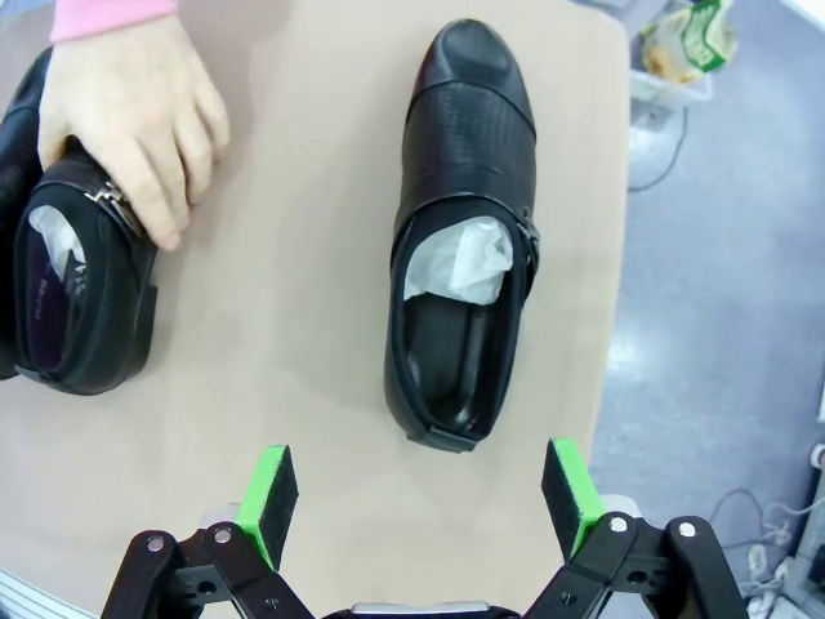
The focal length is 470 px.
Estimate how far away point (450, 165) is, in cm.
22.2
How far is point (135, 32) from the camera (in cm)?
19.9
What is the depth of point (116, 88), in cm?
20.2
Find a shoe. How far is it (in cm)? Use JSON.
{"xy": [468, 155], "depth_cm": 22.6}
